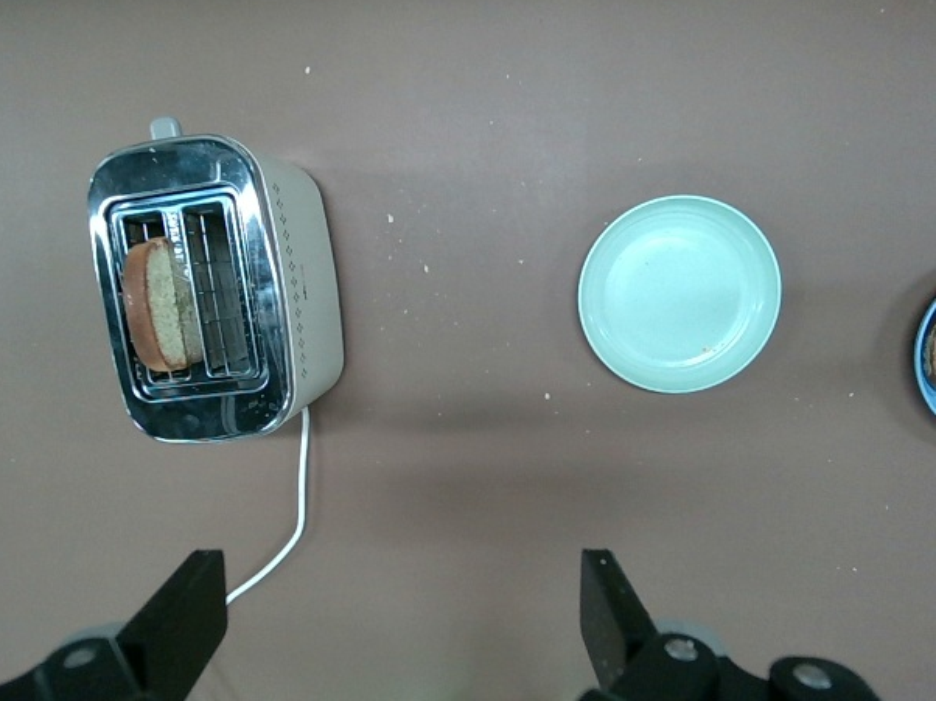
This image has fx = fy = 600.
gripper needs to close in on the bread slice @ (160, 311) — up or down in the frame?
up

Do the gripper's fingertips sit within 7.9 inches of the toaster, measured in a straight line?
No

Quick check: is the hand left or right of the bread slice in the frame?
right

